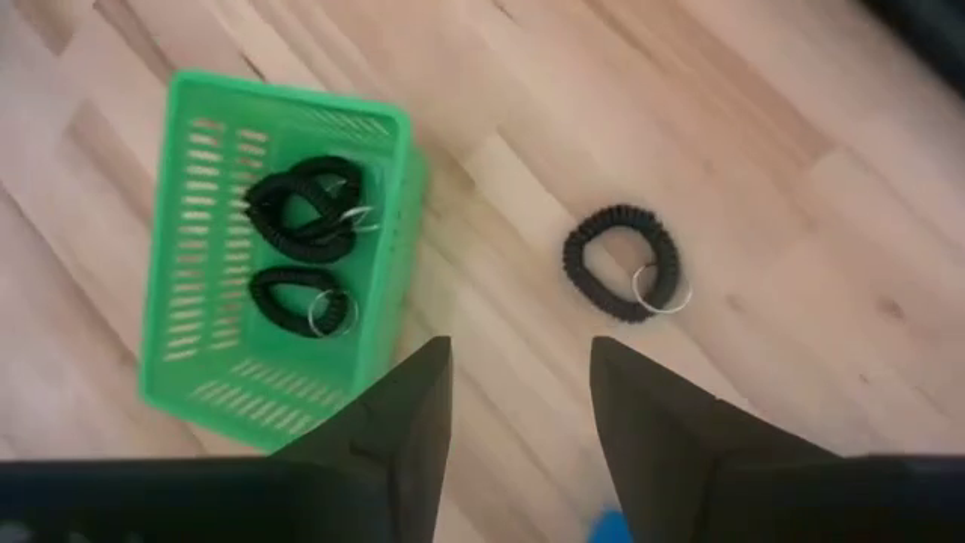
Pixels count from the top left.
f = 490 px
Grasp planning: width of the black spring keychain seen at (631, 217)?
(A) 63 mm
(B) 22 mm
(C) 44 mm
(D) 31 mm
C
Which sits closer to the camera, the green basket seen at (257, 382) or the black spring keychain seen at (631, 217), in this frame?
(A) the black spring keychain
(B) the green basket
A
